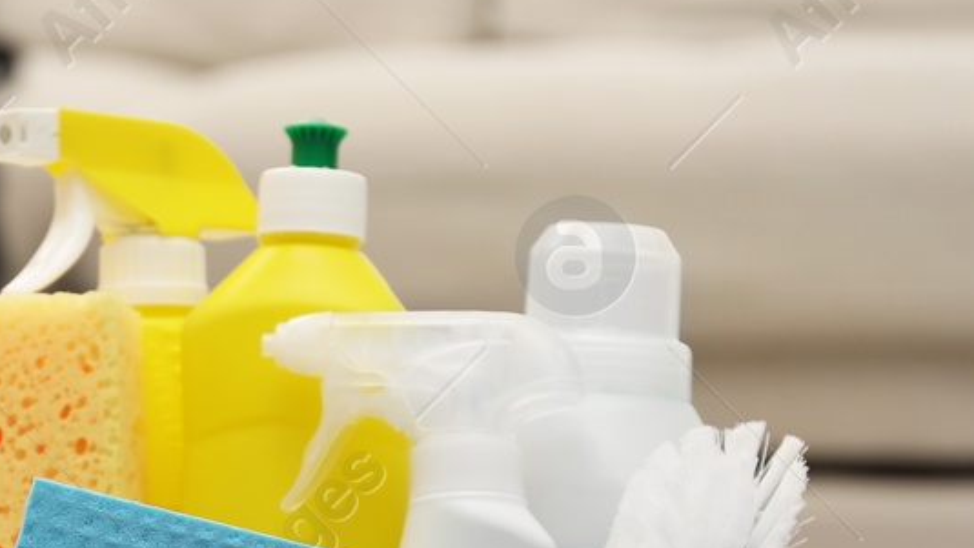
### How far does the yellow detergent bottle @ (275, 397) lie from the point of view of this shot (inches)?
It's roughly 47.8 in from the lens.

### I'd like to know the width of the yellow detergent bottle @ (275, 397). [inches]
Roughly 2.8 in.

